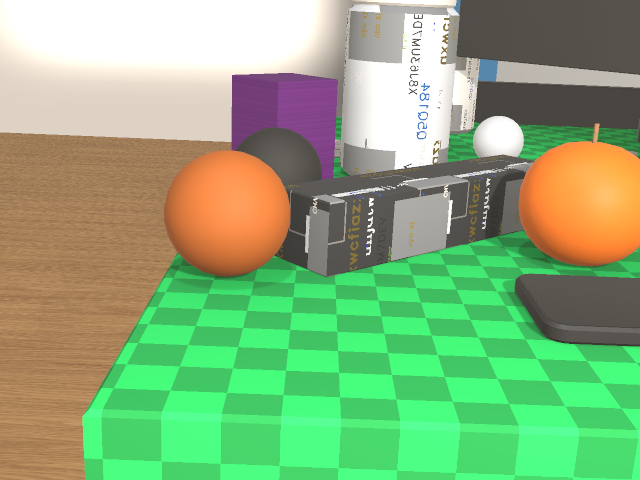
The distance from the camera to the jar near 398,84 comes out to sixty centimetres.
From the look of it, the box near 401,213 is forty-three centimetres from the camera.
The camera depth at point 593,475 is twenty-eight centimetres.
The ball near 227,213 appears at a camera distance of thirty-seven centimetres.
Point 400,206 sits forty-three centimetres from the camera.
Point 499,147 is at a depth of sixty-nine centimetres.
